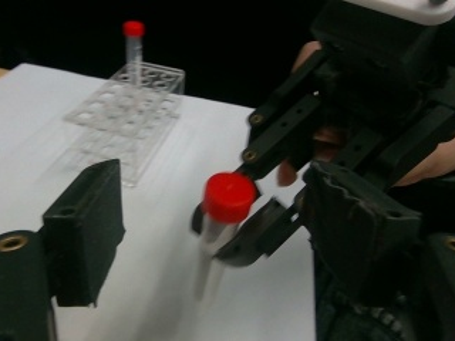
The red screw cap seen at (229,195) is roughly 2.1 centimeters across.
